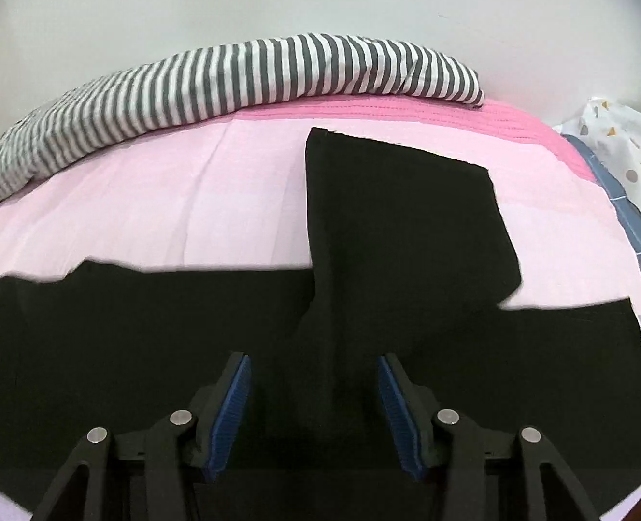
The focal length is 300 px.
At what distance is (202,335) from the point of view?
6.58 inches

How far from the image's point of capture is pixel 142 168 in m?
0.285

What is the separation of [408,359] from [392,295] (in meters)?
0.040

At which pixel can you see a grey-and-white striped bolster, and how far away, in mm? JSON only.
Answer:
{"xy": [219, 85], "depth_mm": 299}

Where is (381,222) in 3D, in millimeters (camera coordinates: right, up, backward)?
(44, 28, -210)

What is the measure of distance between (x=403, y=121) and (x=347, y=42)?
130mm

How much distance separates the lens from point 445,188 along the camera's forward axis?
239mm

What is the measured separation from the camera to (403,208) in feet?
0.721

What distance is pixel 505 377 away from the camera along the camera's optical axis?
152 millimetres

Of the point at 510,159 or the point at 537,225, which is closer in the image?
the point at 537,225

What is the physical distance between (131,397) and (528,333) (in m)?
0.266

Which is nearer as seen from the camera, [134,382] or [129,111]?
[134,382]

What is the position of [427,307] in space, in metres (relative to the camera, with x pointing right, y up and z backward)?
(0.066, -0.028, -0.173)

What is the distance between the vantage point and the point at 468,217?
22.1 centimetres

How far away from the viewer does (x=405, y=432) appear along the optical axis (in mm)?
75

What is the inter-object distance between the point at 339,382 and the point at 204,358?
8.0cm

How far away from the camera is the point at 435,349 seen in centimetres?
16.4

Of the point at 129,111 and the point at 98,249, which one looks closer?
the point at 98,249
